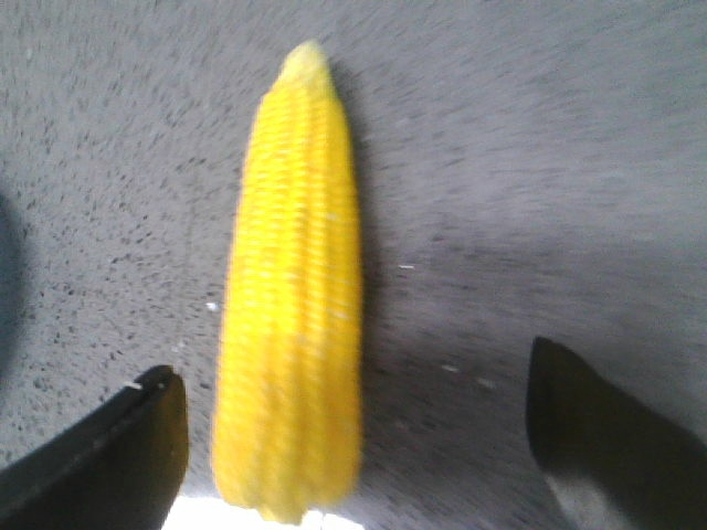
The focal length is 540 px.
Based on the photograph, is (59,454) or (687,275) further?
(687,275)

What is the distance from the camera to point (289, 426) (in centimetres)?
16.7

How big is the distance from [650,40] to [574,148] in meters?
0.070

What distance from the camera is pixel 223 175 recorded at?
252 millimetres

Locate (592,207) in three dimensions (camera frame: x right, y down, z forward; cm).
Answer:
(10.4, -1.9, 23.4)

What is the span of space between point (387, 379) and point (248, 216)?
85 millimetres

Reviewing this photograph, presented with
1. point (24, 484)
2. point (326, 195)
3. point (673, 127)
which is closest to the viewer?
point (24, 484)

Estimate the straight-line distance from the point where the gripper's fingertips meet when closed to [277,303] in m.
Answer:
0.070

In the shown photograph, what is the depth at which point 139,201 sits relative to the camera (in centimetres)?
25.0

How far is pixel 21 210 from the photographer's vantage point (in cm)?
25.3

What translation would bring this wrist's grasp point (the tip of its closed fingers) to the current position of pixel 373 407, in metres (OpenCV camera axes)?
(0.006, 0.030, 0.099)

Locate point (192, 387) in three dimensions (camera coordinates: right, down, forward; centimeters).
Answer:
(-6.4, 5.5, 22.2)

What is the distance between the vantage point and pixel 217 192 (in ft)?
0.817

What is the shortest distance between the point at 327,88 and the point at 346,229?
67mm

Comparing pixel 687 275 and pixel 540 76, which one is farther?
pixel 540 76

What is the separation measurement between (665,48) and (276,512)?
260 millimetres

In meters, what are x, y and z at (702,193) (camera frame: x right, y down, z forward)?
(0.149, -0.025, 0.233)

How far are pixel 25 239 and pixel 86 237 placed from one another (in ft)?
0.092

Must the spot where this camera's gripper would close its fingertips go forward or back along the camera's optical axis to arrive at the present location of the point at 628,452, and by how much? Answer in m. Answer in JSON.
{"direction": "back", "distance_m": 0.035}

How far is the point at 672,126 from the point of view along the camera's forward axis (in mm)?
243

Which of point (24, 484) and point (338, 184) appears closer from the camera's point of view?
point (24, 484)

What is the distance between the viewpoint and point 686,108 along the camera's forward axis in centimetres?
24.6

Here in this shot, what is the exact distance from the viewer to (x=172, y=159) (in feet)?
0.840

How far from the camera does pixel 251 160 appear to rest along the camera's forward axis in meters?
0.211

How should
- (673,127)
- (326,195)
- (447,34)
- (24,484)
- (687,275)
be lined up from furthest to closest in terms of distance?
1. (447,34)
2. (673,127)
3. (687,275)
4. (326,195)
5. (24,484)

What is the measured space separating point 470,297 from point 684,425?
0.297 feet

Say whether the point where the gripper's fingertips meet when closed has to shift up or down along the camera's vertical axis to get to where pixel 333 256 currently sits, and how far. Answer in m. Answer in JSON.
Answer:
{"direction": "up", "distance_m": 0.030}
